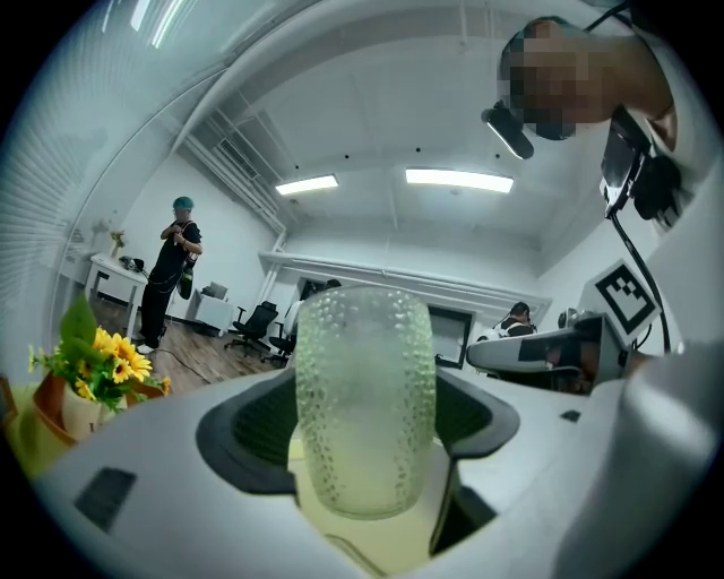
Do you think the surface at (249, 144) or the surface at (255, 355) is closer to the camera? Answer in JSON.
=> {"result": "surface at (249, 144)"}
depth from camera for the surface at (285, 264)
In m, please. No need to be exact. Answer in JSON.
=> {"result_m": 3.4}
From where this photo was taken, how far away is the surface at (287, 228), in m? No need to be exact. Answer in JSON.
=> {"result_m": 3.5}
